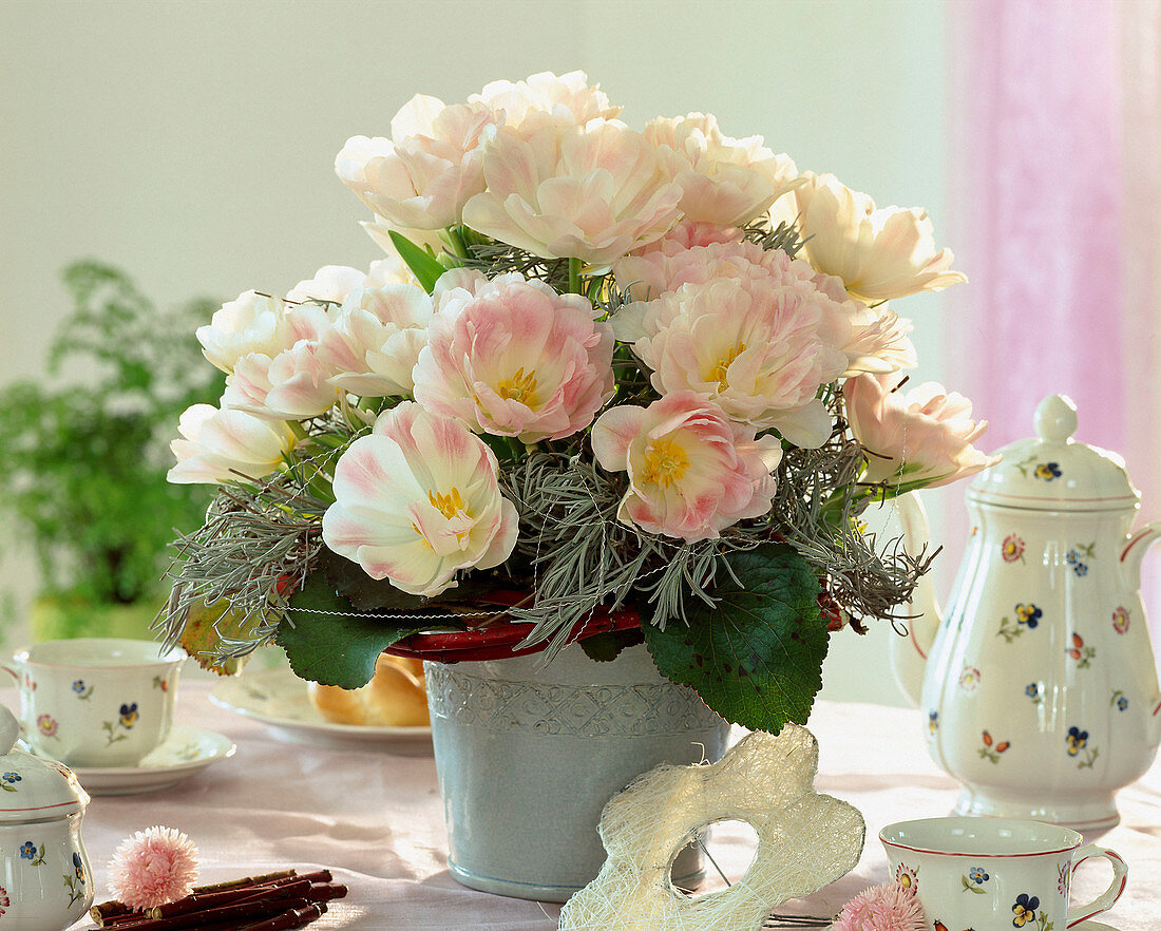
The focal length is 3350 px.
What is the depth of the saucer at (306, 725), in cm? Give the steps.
Opposite edges: (227, 677), (420, 754)
True size: about 12.5 cm
Apparent size = sqrt((420 - 227)^2 + (754 - 677)^2) = 208 px
Depth = focal length * true size / apparent size = 3350 * 12.5 / 208 = 201.3 cm
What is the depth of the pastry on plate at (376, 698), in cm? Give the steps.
Opposite edges: (308, 690), (426, 690)
True size: about 6.9 cm
Apparent size = 426 - 308 = 118 px
Depth = focal length * true size / apparent size = 3350 * 6.9 / 118 = 195.9 cm
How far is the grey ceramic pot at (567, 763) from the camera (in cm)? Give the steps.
Opposite edges: (431, 729), (730, 729)
True size: about 14.7 cm
Apparent size = 730 - 431 = 299 px
Depth = focal length * true size / apparent size = 3350 * 14.7 / 299 = 164.7 cm
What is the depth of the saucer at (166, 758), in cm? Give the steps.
Opposite edges: (87, 791), (223, 735)
True size: about 8.2 cm
Apparent size = sqrt((223 - 87)^2 + (791 - 735)^2) = 147 px
Depth = focal length * true size / apparent size = 3350 * 8.2 / 147 = 186.9 cm
